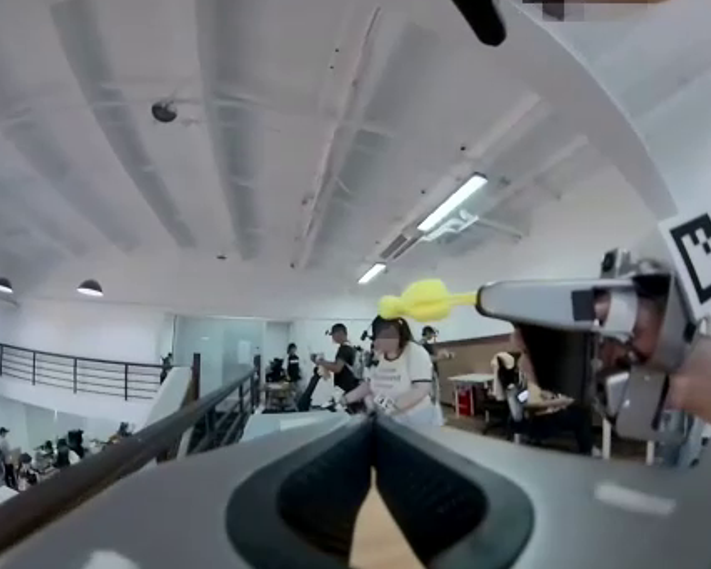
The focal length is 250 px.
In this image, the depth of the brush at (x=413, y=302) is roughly 0.2 m.
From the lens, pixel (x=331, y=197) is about 3.5 m away.
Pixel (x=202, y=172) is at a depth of 3.3 m.
